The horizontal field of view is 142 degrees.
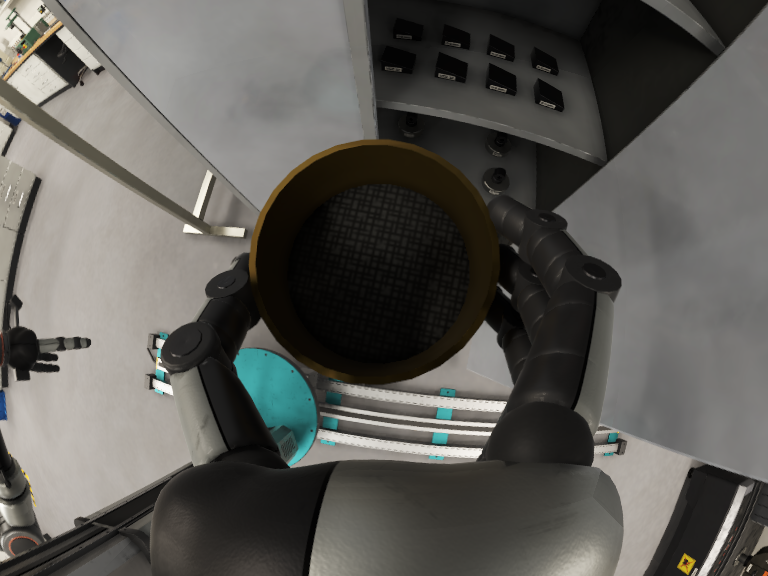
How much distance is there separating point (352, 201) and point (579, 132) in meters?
0.519

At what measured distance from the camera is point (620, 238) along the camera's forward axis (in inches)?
13.29

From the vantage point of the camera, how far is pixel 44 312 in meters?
1.260

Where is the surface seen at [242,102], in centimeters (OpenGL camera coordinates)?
(-24.8, 32.5, -43.4)

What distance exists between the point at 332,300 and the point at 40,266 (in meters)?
2.909

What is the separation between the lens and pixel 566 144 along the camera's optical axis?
429 millimetres

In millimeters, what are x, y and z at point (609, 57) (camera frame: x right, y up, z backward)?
(449, 459, -373)

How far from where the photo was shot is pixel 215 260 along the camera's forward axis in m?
1.254

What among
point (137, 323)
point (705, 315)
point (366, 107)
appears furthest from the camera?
point (137, 323)

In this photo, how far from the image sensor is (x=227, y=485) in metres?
0.036

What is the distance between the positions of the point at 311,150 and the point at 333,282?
523 millimetres

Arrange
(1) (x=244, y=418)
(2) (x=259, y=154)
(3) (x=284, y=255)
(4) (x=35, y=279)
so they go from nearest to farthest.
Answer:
(1) (x=244, y=418), (3) (x=284, y=255), (2) (x=259, y=154), (4) (x=35, y=279)

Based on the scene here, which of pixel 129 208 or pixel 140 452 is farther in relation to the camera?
pixel 129 208

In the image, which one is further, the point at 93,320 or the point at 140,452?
the point at 93,320

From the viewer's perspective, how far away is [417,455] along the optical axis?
3.615 ft

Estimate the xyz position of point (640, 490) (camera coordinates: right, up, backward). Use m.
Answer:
(1.388, -1.095, -0.995)

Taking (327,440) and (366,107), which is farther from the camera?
(327,440)

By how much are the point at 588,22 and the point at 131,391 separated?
2.269m

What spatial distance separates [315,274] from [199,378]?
0.090m

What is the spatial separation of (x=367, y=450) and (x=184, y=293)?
42.21 inches

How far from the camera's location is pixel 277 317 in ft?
0.402

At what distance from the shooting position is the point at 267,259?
0.423 feet

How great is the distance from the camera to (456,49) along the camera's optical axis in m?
0.469
